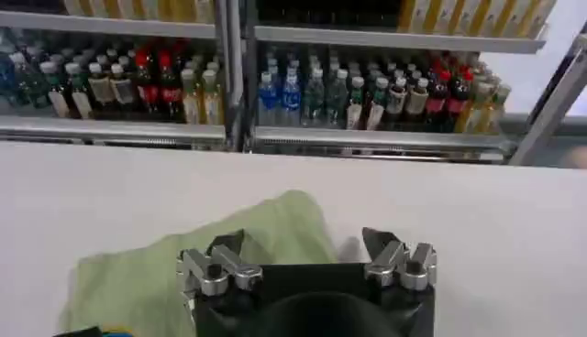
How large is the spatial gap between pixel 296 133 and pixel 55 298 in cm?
90.5

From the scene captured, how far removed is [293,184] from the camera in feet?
0.883

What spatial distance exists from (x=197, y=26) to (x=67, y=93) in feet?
1.740

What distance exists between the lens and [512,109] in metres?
1.639

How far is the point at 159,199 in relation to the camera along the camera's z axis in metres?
0.245

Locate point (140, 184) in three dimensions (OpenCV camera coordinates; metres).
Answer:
(-0.133, 0.009, 0.257)

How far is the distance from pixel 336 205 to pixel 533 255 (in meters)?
0.152

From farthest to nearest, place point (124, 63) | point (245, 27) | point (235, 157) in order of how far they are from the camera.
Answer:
point (124, 63) > point (245, 27) > point (235, 157)

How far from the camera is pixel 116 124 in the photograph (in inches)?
39.49

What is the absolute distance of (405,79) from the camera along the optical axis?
1.020 meters

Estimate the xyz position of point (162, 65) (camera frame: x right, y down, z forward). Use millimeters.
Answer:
(-428, -346, 959)

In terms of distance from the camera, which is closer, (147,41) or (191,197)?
(191,197)

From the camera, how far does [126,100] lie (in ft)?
3.329

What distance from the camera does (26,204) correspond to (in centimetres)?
23.2

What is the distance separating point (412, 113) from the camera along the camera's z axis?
105.6 centimetres

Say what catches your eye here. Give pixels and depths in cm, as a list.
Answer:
- small hump (276, 224): 23.1 cm

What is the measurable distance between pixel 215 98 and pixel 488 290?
97.1 cm
